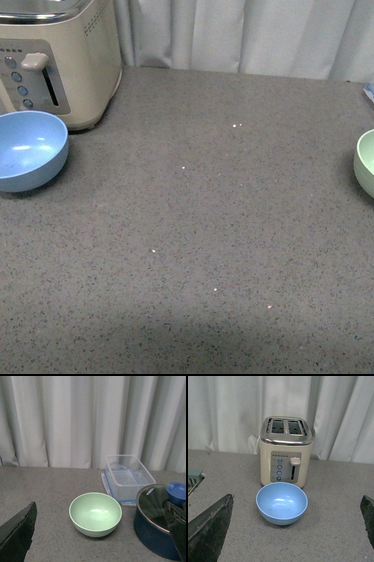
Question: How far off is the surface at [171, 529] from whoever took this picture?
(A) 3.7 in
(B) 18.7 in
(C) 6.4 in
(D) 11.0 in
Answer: A

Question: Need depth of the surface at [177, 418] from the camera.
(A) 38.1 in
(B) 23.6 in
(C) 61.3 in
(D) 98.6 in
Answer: B

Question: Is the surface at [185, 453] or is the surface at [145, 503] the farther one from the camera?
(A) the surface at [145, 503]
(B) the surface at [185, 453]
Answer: B

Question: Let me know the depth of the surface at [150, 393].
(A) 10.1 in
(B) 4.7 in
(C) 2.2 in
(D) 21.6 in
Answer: D

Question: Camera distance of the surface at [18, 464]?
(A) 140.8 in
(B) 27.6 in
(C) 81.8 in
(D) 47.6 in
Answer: B

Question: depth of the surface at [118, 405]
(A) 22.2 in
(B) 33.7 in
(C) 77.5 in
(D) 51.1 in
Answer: A

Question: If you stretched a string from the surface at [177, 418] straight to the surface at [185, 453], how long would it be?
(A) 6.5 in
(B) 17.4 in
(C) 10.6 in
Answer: A

